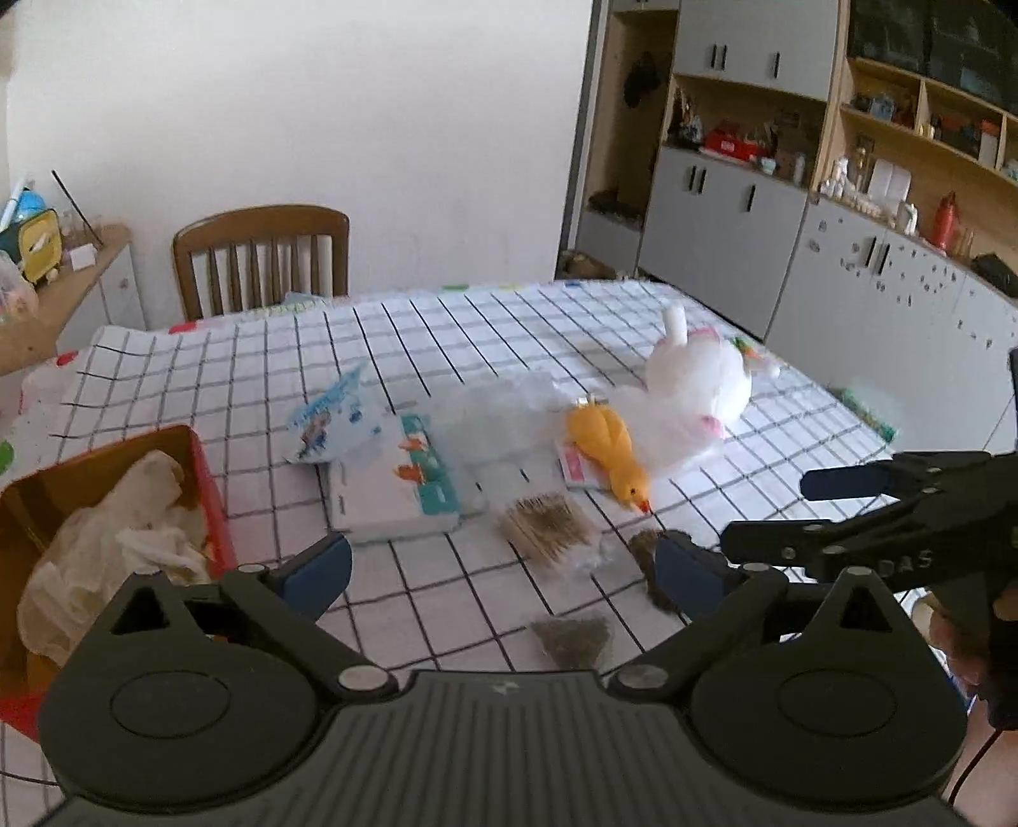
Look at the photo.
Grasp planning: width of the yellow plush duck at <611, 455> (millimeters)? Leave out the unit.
36
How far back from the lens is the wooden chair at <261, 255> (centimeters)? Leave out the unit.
102
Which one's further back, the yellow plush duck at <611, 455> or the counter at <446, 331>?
counter
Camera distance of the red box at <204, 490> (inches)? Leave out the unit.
9
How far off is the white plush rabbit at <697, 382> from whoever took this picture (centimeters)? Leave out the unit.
40
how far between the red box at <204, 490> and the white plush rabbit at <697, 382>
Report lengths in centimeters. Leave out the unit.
40
